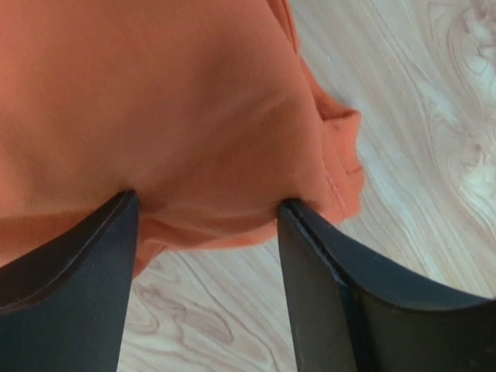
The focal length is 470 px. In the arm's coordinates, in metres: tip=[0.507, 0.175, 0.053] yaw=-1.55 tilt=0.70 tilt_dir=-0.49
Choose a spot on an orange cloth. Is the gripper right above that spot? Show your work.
Orange cloth: pixel (23, 45)
Where the gripper would land: (197, 197)
Offset right in the image ≈ -0.048 m
Offset up in the image ≈ 0.050 m
Image right, in the arm's axes = (cos(yaw), sin(yaw)) = (cos(-1.55), sin(-1.55)) = (0.021, -1.000)
Image up, in the arm's axes = (-sin(yaw), cos(yaw)) = (1.000, 0.021)
Move = offset right · image right + offset up · image up = -0.048 · (0.021, -1.000) + 0.050 · (1.000, 0.021) = (0.049, 0.049) m
New position = tip + move = (0.507, 0.175) + (0.049, 0.049) = (0.556, 0.224) m
Distance to move = √(0.049² + 0.049²) = 0.069 m
Lined up (within 0.02 m)? 0.069 ≥ 0.02, so no
